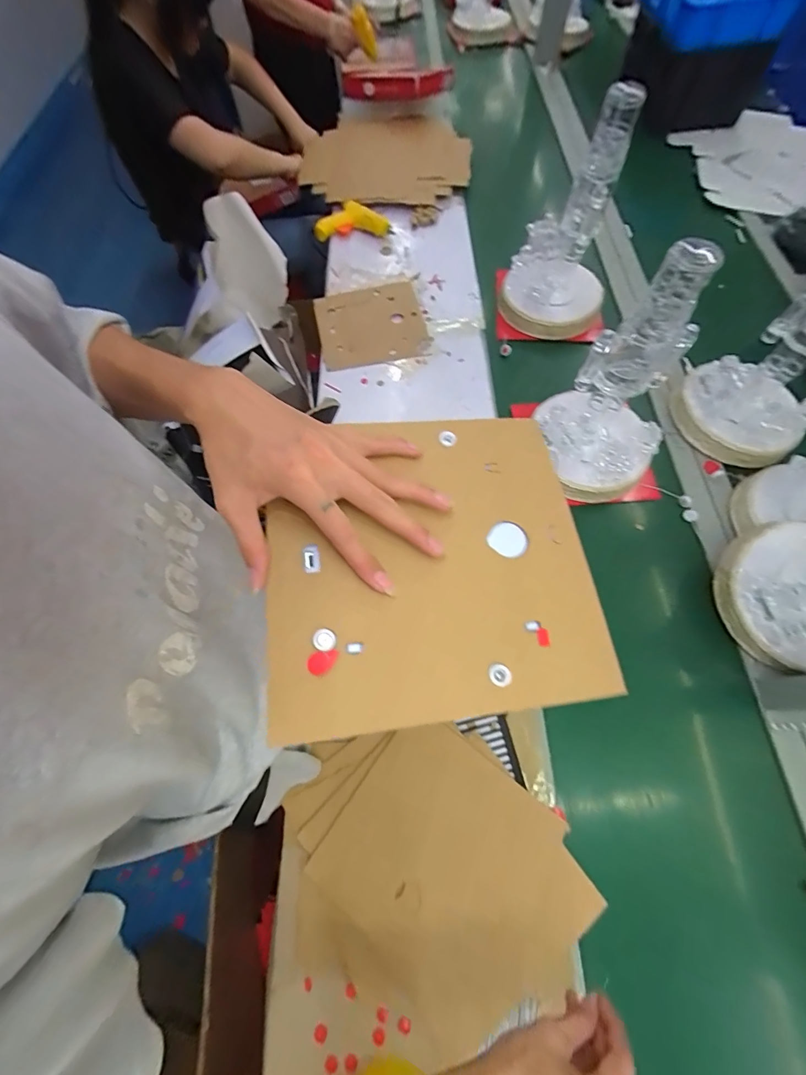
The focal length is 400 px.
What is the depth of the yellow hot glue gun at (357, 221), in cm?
101.6
